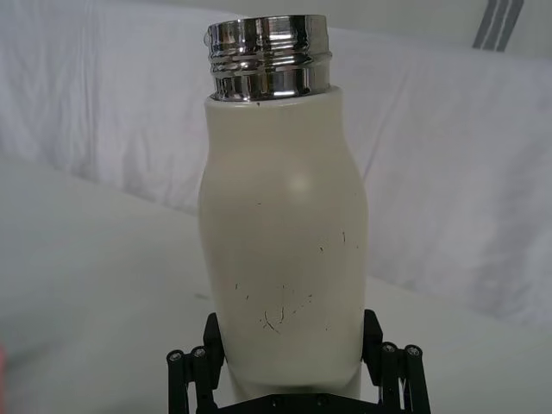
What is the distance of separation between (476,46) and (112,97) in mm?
640

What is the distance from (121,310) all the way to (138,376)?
0.290 feet

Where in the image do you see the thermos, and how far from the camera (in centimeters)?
(284, 250), 11.9 centimeters

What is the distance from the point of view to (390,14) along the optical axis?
59.2 centimetres

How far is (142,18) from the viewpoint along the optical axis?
0.541 m

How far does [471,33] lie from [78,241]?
0.692 meters

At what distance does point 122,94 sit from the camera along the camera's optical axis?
23.54 inches

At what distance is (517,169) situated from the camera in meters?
0.423

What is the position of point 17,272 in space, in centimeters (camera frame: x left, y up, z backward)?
(29.1, -6.8, -37.5)

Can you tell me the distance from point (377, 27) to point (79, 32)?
0.527 m

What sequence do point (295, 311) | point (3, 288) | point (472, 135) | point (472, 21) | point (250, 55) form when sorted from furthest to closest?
point (472, 21) > point (472, 135) > point (3, 288) > point (295, 311) > point (250, 55)

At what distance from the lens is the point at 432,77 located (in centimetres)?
42.2

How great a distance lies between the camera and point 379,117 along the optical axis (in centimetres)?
45.4

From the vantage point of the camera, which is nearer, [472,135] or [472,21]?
[472,135]

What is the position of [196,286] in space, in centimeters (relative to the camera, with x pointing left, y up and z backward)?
(9.9, -8.8, -40.3)

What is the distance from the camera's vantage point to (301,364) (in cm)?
14.2

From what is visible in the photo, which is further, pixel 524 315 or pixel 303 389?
pixel 524 315

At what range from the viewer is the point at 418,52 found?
1.384 ft
